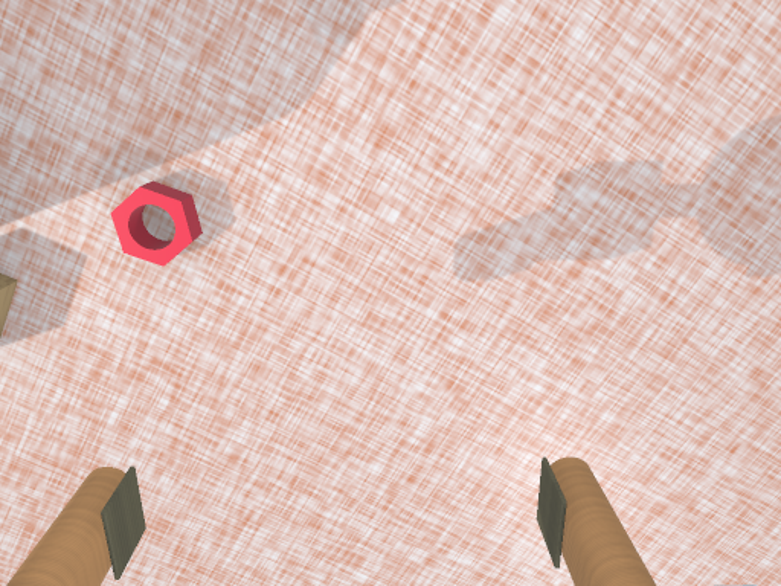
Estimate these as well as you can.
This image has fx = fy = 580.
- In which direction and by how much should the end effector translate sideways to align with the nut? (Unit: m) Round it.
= left by 0.08
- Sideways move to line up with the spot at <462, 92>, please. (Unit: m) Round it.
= right by 0.04
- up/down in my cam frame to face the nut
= up
